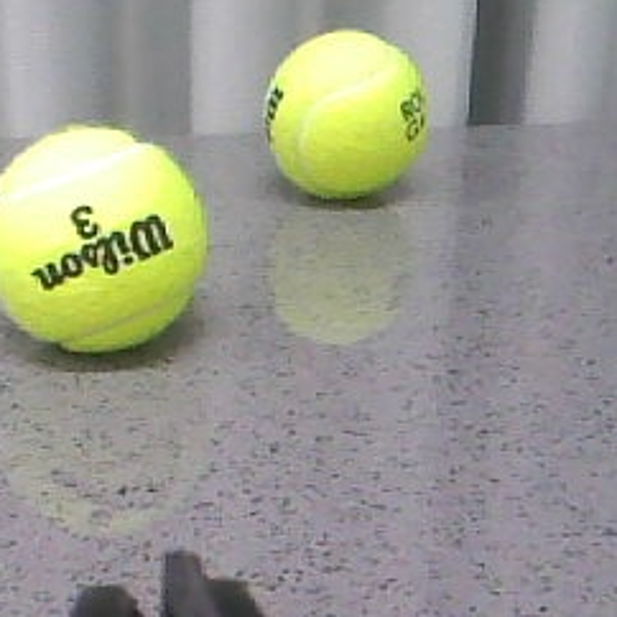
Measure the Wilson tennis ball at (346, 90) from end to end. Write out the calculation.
Physical size: about 6.8 cm
Edge pixels: (346, 31), (346, 197)
Apparent size = 197 - 31 = 166 px
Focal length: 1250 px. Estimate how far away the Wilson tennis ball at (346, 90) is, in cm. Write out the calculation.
Depth = focal length * physical size / apparent size = 1250 * 6.8 / 166 = 51.2 cm
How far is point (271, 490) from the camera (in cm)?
31.4
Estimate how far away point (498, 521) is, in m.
0.297
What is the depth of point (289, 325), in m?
0.413
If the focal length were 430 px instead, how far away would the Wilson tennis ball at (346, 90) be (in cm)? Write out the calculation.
Depth = focal length * physical size / apparent size = 430 * 6.8 / 166 = 17.6 cm
